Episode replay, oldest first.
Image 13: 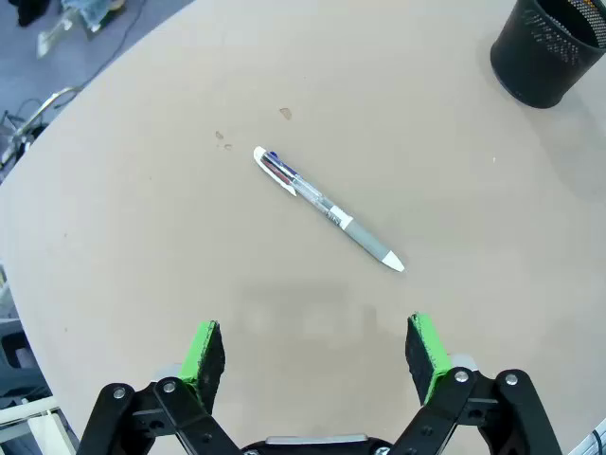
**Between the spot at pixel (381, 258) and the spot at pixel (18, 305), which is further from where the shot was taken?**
the spot at pixel (18, 305)

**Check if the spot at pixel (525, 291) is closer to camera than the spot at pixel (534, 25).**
no

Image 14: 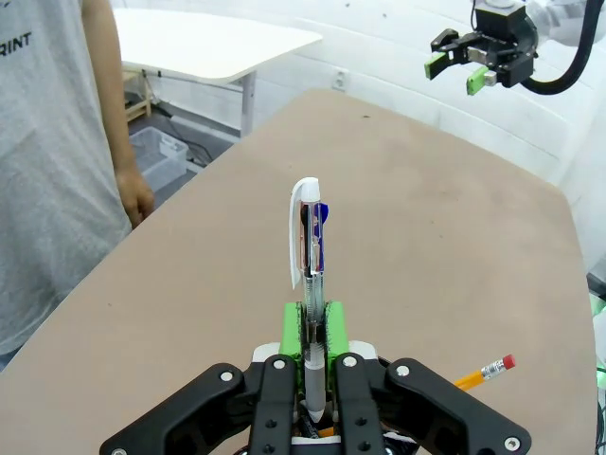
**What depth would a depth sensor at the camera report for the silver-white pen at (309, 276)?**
133 millimetres

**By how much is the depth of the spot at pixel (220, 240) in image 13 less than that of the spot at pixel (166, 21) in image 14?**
767 millimetres

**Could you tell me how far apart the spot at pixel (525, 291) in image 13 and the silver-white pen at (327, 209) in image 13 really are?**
166 millimetres

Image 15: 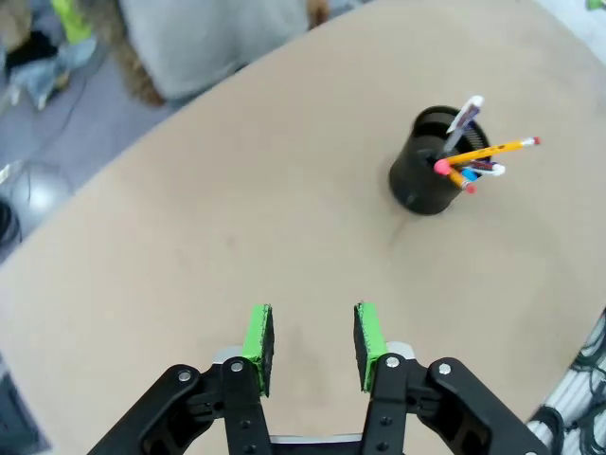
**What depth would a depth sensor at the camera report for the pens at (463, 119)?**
274 millimetres

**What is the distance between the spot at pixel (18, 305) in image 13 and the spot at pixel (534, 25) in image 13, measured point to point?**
542 millimetres

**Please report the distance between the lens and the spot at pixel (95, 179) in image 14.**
412 millimetres

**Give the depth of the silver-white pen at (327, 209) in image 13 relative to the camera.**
244 millimetres

